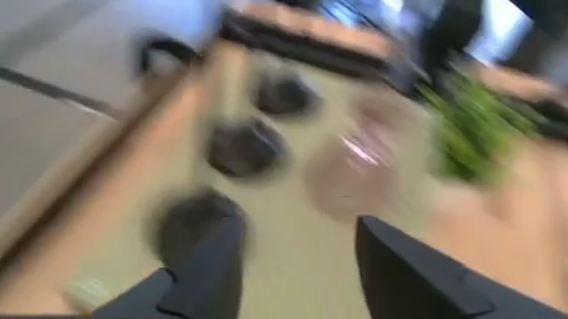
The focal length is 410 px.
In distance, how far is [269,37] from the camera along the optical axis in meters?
0.741

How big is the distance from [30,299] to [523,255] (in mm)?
550

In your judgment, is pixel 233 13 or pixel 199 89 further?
pixel 233 13

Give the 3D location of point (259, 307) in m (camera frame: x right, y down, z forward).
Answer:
(-0.016, 0.095, 0.258)

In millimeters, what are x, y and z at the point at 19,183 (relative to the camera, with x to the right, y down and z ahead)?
(-997, 92, 1474)

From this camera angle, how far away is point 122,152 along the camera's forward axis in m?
0.516

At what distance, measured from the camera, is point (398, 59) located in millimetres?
702

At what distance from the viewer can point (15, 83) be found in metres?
1.866

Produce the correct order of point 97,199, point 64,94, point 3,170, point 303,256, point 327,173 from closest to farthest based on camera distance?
point 303,256
point 327,173
point 97,199
point 3,170
point 64,94

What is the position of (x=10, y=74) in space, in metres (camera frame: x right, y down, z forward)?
(-1.330, -0.413, 1.908)

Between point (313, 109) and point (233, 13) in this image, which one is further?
point (233, 13)

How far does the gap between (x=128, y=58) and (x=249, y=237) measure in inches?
82.93

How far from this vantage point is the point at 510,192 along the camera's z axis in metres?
0.579

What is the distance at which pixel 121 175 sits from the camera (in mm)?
491

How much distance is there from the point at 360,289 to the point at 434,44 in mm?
447

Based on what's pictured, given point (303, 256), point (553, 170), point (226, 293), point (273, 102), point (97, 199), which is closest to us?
point (226, 293)

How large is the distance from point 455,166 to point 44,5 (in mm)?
2712

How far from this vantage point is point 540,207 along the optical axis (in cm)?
56.8

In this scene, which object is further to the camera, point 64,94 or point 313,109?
point 64,94

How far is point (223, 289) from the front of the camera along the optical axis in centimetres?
7.7

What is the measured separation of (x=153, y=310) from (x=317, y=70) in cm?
69.3

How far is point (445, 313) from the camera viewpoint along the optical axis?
64 millimetres

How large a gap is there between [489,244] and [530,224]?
82mm
